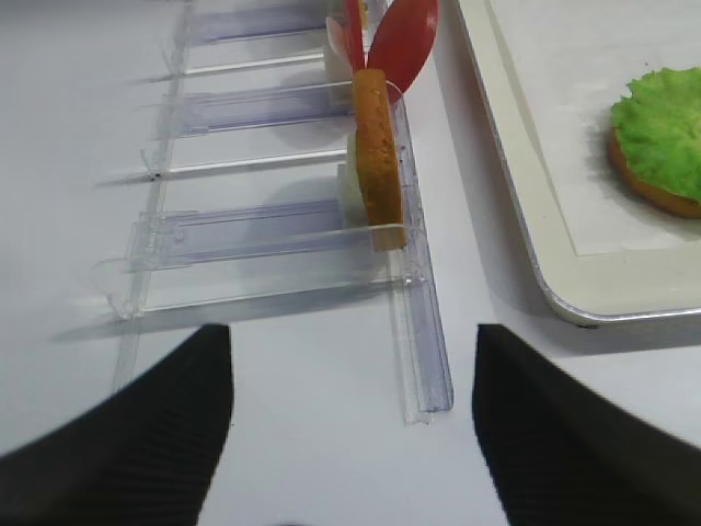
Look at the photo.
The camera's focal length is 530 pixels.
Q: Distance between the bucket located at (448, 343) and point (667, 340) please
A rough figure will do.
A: I'd need a view that shows the bucket, and this one doesn't.
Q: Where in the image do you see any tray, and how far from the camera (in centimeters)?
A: (526, 197), 33 cm
